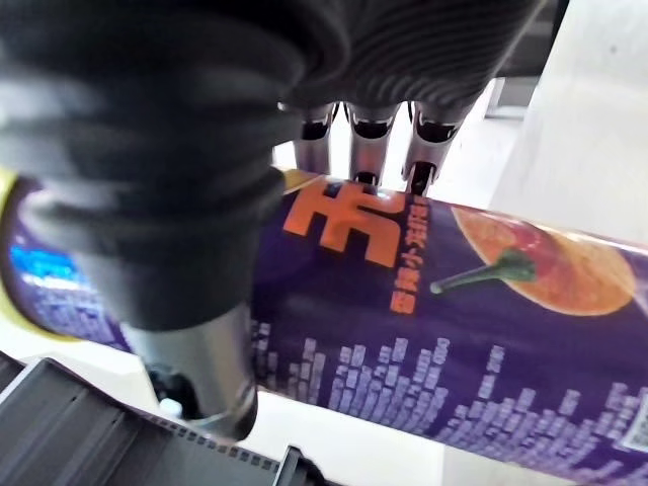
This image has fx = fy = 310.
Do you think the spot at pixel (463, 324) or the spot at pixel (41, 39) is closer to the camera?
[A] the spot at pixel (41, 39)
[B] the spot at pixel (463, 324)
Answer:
A
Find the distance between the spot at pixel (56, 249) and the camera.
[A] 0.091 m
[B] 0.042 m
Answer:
A
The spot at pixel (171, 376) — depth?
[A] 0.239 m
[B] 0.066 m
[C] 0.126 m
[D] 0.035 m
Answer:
B
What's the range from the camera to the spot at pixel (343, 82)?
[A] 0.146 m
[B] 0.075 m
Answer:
B
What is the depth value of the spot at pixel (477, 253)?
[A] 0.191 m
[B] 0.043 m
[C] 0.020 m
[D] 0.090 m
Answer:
D
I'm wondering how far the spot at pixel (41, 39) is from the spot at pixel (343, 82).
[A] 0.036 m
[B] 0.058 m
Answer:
B
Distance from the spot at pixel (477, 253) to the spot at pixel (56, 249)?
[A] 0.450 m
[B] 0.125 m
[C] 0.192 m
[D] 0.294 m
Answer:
B
